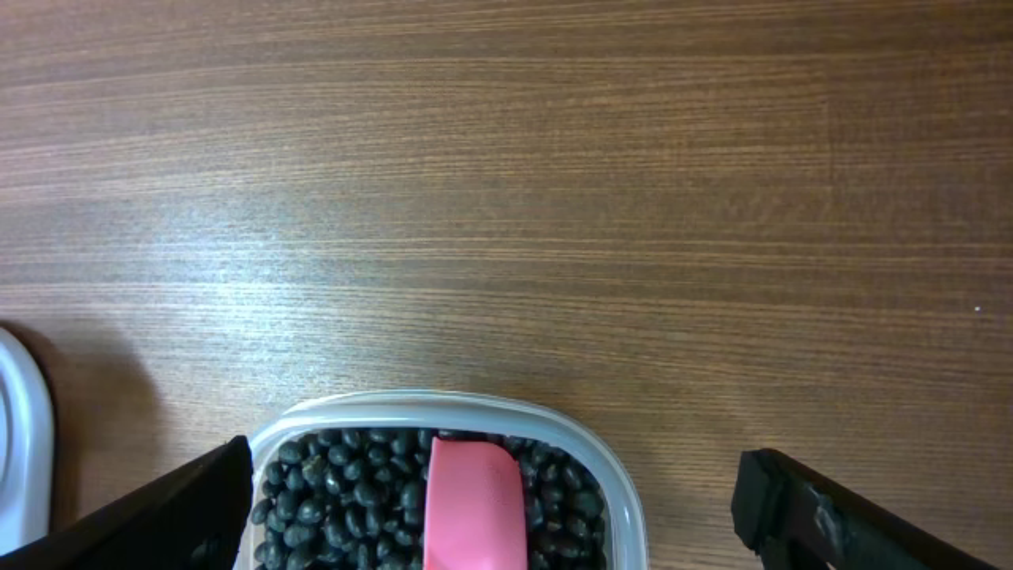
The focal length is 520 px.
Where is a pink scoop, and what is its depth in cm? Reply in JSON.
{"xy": [477, 539], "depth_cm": 17.5}
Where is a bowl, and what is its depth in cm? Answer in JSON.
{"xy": [391, 409], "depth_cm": 19.2}
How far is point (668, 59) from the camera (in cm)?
25.4
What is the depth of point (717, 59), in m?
0.249
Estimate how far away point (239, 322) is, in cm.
29.1
